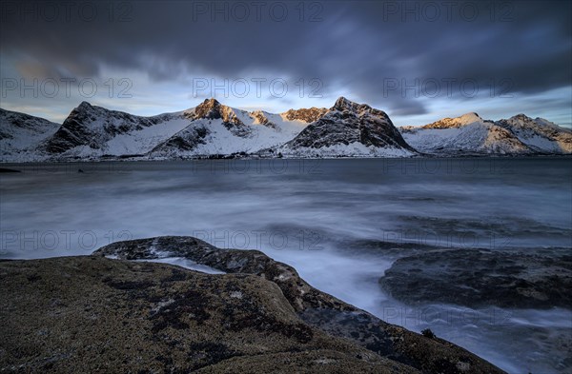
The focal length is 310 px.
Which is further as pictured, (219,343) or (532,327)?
(532,327)

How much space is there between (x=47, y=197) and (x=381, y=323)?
912 inches

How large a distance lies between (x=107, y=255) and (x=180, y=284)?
3.30m

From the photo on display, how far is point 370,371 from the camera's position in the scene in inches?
80.2

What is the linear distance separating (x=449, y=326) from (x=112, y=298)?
4.42 meters

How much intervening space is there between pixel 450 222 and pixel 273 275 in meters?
10.3

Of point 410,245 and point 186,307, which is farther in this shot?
point 410,245

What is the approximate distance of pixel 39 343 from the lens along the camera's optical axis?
2.27 metres

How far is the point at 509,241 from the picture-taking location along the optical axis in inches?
364

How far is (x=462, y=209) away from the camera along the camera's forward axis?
15.5 metres

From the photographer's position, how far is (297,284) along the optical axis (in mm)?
4035

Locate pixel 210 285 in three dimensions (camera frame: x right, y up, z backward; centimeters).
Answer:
(-81, -105, -334)

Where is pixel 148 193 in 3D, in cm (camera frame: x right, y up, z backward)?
(-1047, -51, -2375)

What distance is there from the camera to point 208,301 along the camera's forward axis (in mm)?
2975

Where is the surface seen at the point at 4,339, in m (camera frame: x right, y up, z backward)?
(-2.05, -1.11, -2.27)

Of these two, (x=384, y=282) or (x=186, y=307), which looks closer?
(x=186, y=307)

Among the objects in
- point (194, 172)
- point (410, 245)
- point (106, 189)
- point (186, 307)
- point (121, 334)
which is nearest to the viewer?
point (121, 334)

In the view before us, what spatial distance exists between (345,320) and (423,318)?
206 centimetres

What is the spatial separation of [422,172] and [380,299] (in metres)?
56.1

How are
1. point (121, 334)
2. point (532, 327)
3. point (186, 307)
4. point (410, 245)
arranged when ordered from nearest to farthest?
point (121, 334) < point (186, 307) < point (532, 327) < point (410, 245)

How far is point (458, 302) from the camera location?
518 centimetres

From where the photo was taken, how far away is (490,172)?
55531 mm

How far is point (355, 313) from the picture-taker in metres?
3.48
